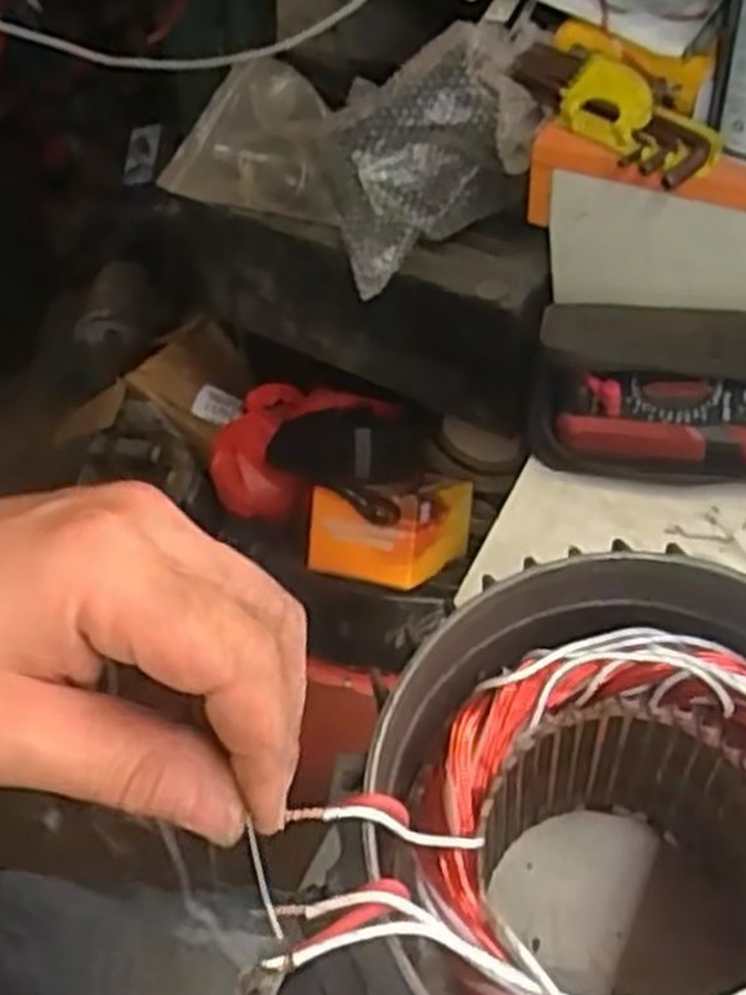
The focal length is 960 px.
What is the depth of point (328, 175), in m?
0.704
